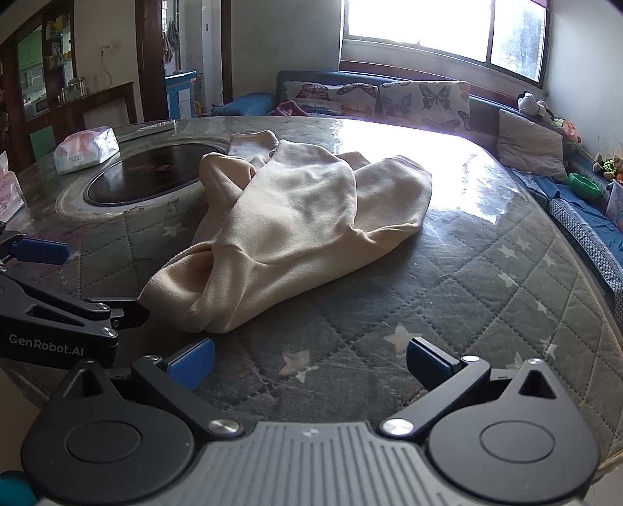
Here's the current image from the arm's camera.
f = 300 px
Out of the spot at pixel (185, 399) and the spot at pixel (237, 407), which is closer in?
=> the spot at pixel (185, 399)
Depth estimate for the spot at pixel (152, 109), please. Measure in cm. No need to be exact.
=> 200 cm
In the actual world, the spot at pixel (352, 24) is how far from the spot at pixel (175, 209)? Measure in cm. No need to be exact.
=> 268 cm
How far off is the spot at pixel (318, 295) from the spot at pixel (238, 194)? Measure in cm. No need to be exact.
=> 9 cm
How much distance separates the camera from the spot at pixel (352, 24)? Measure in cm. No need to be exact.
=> 202 cm
